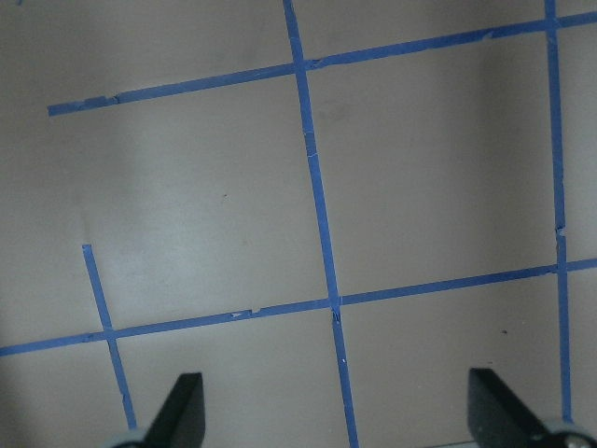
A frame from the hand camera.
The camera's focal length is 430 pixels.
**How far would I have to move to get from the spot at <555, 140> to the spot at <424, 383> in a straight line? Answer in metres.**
0.287 m.

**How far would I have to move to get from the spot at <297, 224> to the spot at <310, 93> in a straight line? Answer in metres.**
0.129 m.

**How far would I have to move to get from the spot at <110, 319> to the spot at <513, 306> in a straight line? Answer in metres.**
0.431 m.

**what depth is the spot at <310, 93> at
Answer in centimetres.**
41.6 cm.

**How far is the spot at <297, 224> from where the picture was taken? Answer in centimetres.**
44.4 cm.

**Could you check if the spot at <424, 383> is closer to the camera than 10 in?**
No.

